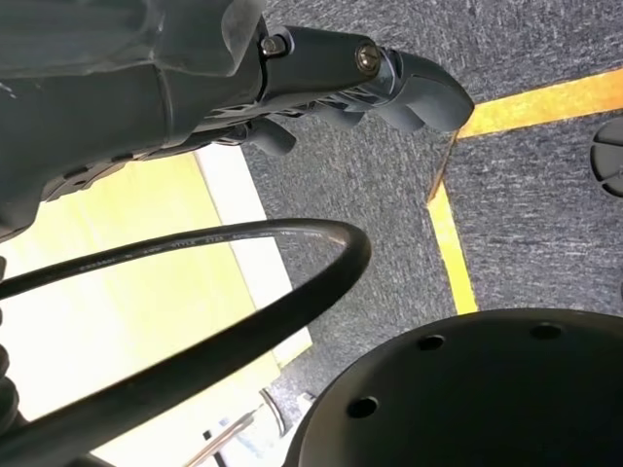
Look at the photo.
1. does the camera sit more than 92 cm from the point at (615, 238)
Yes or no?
No
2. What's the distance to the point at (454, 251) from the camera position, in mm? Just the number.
840
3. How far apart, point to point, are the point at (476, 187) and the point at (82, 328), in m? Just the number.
1.038
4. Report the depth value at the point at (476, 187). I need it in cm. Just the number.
75.1
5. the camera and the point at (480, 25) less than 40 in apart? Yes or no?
Yes
